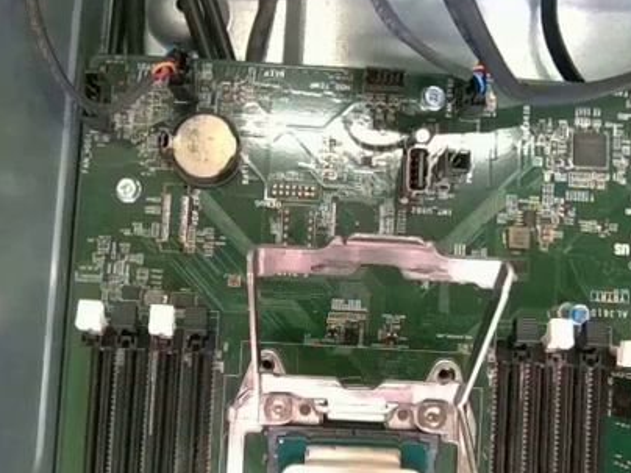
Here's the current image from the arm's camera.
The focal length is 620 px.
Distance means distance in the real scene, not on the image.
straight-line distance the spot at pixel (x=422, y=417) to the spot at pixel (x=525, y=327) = 4.1 centimetres
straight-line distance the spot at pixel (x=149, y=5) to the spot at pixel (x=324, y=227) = 10.2 centimetres
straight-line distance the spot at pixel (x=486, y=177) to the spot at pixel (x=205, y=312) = 9.8 centimetres
